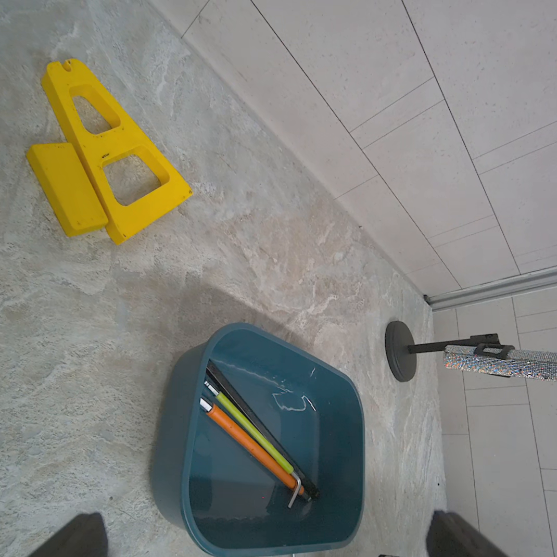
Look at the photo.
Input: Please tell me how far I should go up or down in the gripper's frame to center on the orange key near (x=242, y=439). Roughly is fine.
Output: 157 millimeters down
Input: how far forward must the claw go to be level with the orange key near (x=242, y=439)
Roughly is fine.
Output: 194 millimeters
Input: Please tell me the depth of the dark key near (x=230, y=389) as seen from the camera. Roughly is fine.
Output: 339 millimeters
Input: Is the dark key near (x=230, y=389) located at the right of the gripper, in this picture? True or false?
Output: False
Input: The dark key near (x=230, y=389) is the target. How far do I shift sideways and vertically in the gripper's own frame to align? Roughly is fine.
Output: 38 millimeters left; 117 millimeters down
